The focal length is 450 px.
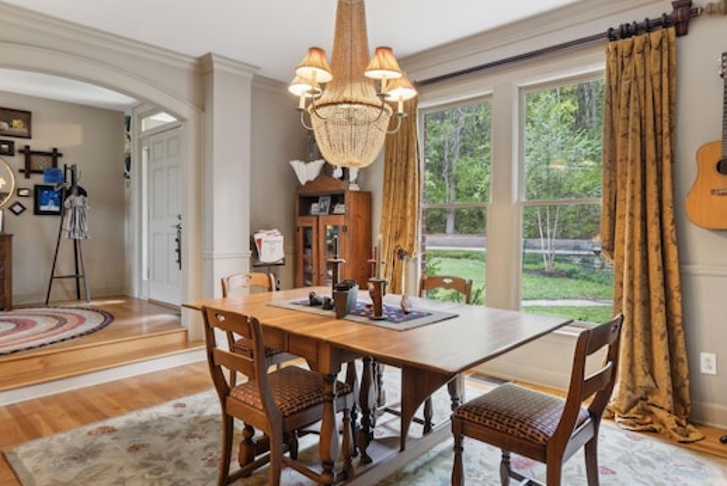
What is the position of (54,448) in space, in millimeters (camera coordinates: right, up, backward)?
(-1676, -1112, -2549)

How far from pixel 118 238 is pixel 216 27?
398cm

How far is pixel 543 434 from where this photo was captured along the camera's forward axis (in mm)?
1624

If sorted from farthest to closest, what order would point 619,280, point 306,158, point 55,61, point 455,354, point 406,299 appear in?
1. point 306,158
2. point 55,61
3. point 619,280
4. point 406,299
5. point 455,354

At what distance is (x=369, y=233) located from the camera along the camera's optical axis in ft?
14.9

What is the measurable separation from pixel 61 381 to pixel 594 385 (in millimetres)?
3560

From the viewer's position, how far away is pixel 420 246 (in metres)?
4.23

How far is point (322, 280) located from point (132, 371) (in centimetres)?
180

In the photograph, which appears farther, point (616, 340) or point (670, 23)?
point (670, 23)

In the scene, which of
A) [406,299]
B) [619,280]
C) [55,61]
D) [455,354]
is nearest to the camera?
[455,354]

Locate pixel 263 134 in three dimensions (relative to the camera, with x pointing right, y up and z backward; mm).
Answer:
(-1069, 1167, -4844)

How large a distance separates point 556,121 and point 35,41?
394 centimetres

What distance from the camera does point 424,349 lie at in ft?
5.50

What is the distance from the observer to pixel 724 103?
2.54 m

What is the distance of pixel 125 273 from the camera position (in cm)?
646

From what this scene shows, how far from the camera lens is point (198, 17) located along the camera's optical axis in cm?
336

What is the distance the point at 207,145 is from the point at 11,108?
9.87 ft

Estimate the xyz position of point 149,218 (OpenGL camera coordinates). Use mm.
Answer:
(-2804, 329, -6028)

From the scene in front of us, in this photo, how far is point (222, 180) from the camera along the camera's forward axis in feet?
14.1

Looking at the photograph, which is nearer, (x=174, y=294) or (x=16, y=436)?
(x=16, y=436)

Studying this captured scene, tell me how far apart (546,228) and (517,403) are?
200 centimetres

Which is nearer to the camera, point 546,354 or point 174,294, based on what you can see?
point 546,354

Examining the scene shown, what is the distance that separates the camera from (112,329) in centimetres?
437
